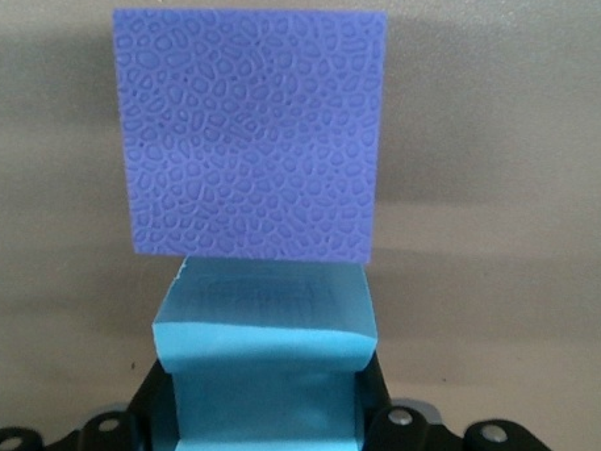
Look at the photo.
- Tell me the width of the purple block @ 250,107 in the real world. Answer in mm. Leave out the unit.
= 61
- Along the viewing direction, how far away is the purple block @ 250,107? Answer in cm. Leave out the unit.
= 12
